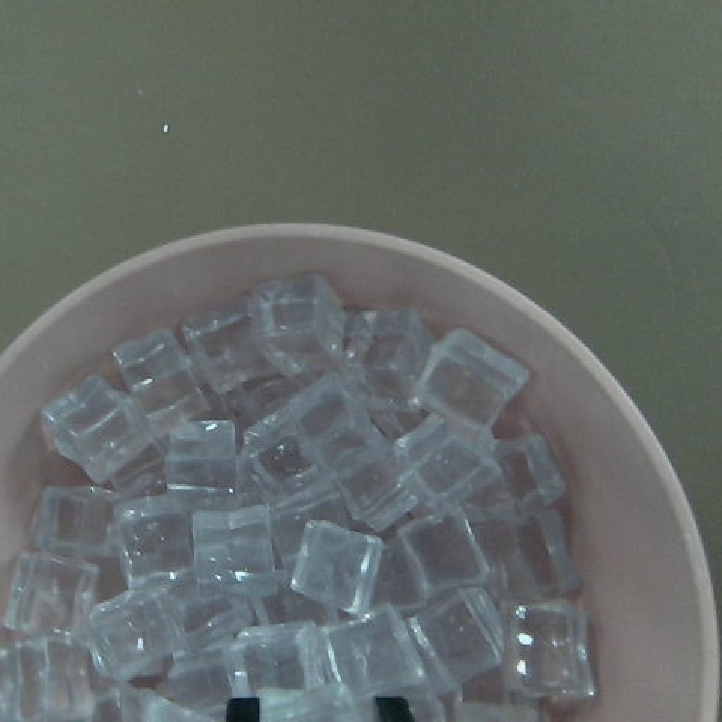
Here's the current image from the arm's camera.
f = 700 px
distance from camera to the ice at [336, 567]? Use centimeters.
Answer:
Approximately 20.9 cm.
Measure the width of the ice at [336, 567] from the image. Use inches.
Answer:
Approximately 0.9 in.
